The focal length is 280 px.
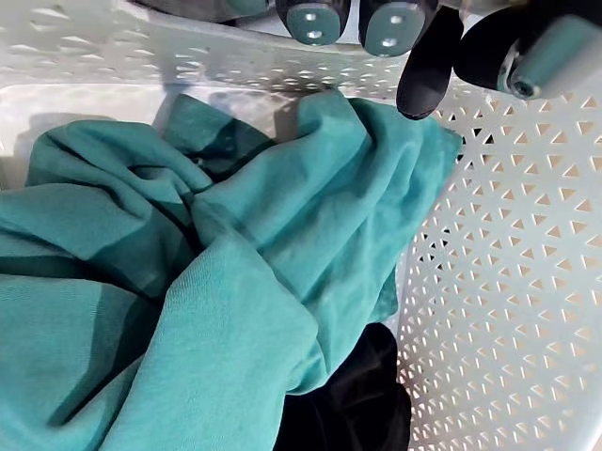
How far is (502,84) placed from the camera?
0.155ft

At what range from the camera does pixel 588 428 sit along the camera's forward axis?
0.153 meters

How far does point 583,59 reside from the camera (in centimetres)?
3.5

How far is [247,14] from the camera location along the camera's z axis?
0.064m
